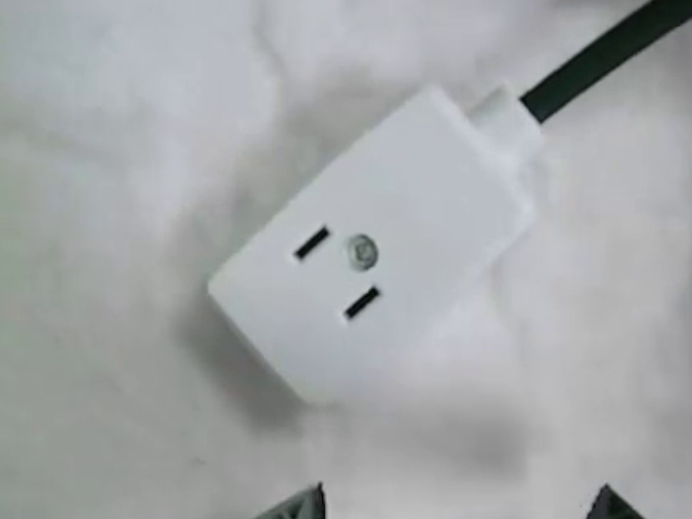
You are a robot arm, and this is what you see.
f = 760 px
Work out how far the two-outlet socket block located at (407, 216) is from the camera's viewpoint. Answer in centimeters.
10.1 centimeters

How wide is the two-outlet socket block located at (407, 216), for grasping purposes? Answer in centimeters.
2.4 centimeters

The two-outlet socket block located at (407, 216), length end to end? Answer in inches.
1.9 inches

